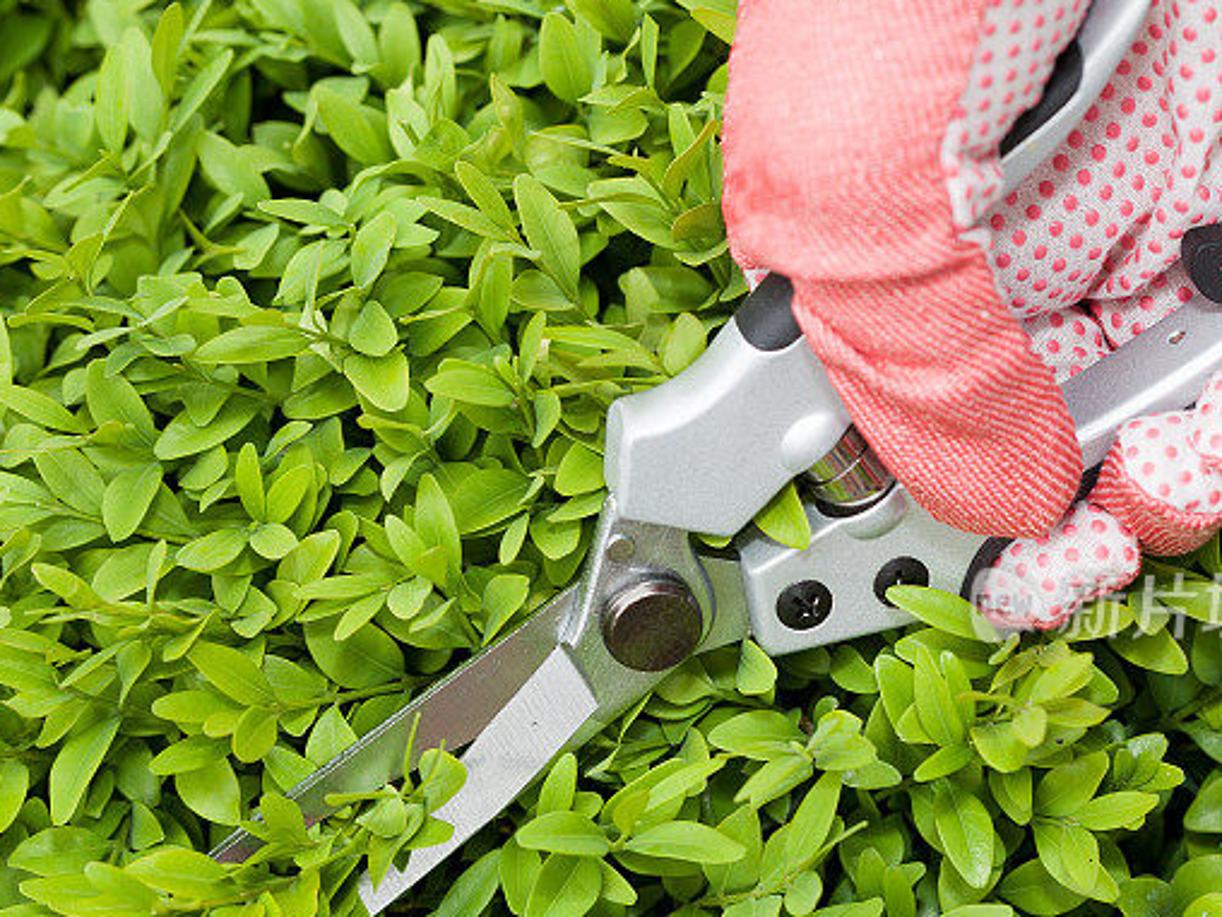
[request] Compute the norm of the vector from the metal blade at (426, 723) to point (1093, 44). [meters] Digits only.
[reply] 0.146
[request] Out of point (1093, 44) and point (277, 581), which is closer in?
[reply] point (1093, 44)
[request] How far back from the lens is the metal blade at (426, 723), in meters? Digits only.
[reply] 0.406
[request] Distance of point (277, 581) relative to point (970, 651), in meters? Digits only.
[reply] 0.113
